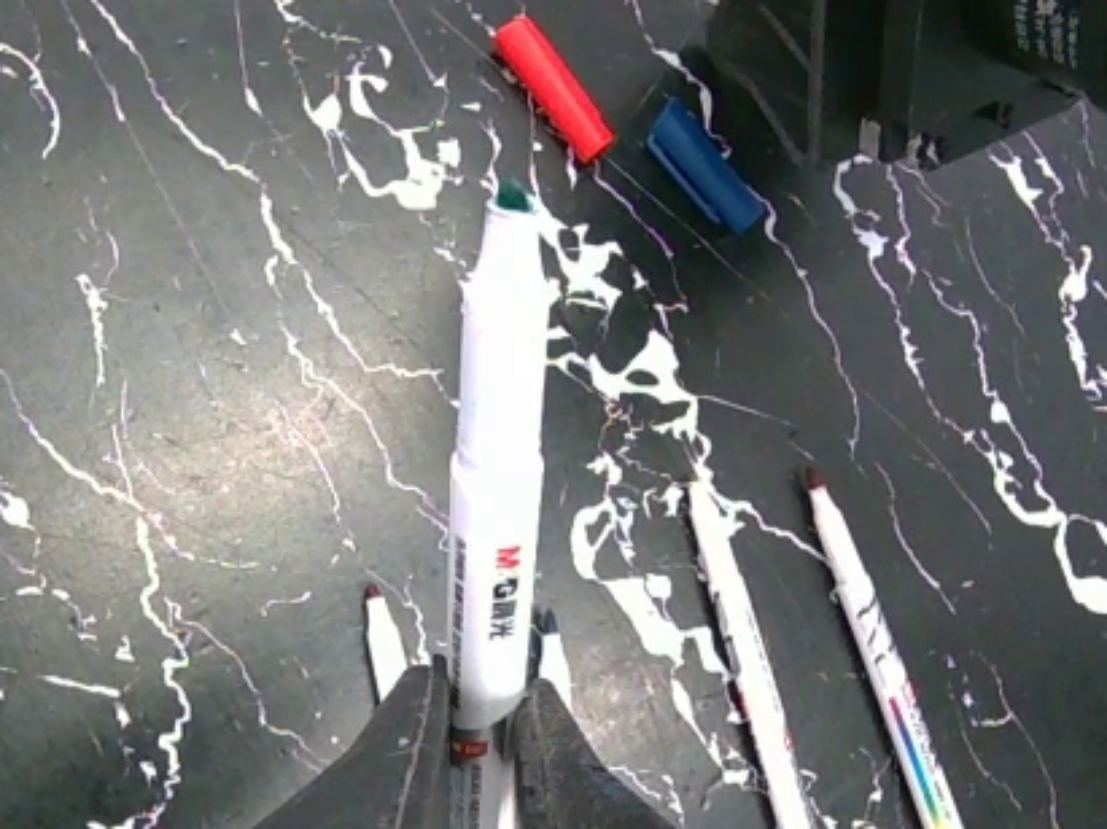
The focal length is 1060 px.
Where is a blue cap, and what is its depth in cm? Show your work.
Pixel: (704, 162)
Endpoints: (658, 117), (753, 228)
Size in the image = sqrt((753 - 658)^2 + (228 - 117)^2) = 146 px
True size: about 4.1 cm
Depth = focal length * true size / size in the image = 1060 * 4.1 / 146 = 29.8 cm
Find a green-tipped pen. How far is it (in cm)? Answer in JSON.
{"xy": [494, 491], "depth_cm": 11.3}
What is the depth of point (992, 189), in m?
0.343
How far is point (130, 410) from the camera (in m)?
0.259
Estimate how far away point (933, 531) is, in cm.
32.8
